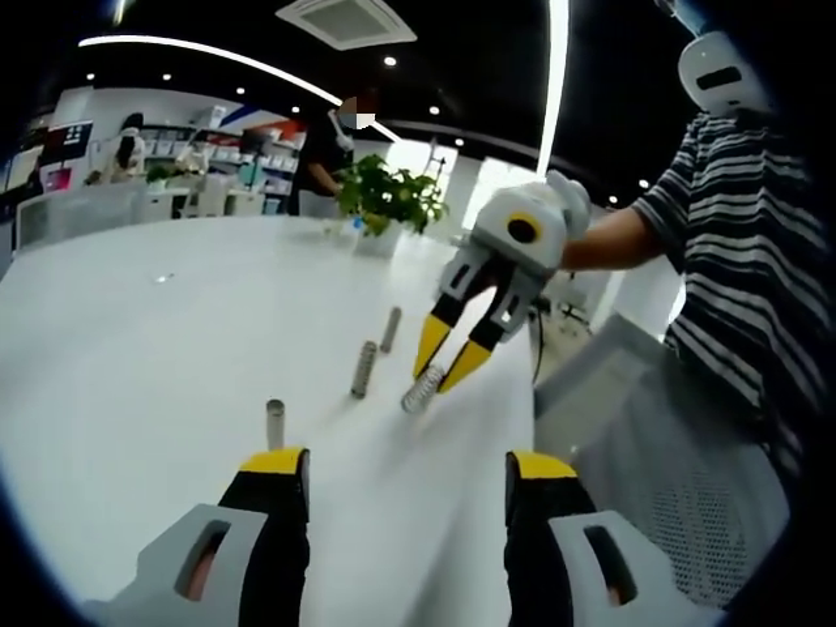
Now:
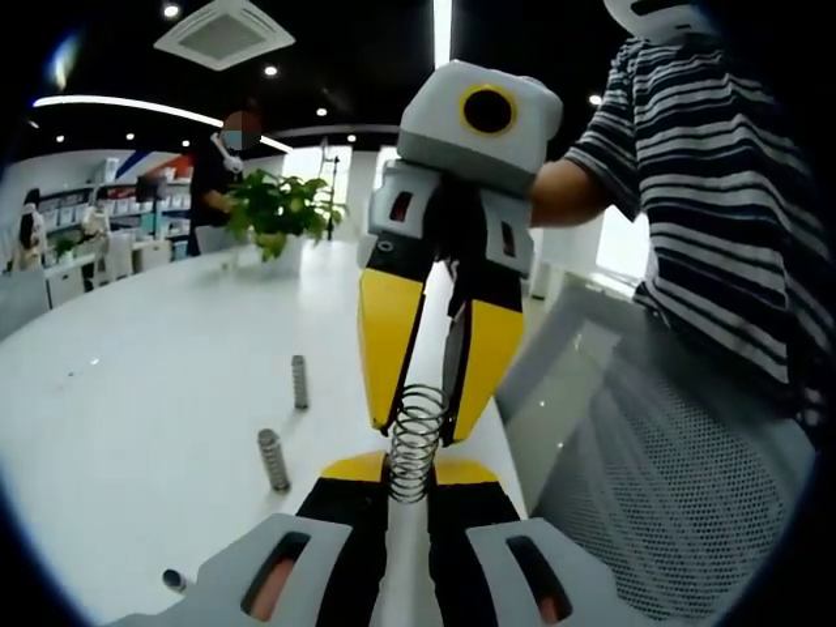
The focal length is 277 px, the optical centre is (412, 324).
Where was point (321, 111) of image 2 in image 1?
[434, 109]
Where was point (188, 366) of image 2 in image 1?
[289, 298]
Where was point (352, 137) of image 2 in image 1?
[459, 141]
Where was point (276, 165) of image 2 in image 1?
[382, 151]
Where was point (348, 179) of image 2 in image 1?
[449, 181]
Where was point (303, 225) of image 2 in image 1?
[406, 214]
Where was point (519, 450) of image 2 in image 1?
[539, 441]
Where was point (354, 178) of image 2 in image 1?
[455, 181]
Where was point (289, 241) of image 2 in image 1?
[391, 224]
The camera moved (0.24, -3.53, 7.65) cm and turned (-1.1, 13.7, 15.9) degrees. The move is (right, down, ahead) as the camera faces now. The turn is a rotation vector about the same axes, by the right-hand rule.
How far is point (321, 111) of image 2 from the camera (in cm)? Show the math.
In image 1: (434, 109)
Lens distortion: too large to triangulate
Estimated depth ~ 318.3 cm
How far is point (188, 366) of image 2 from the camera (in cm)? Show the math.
In image 1: (289, 298)
Lens distortion: too large to triangulate
Estimated depth ~ 27.1 cm
